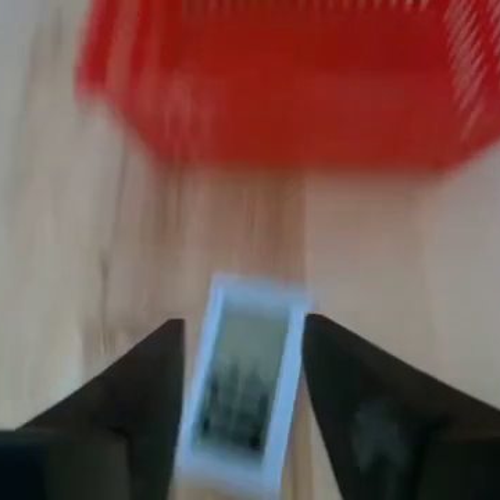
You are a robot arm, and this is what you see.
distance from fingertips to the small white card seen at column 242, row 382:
44 mm
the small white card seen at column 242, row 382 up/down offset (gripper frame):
35 mm down
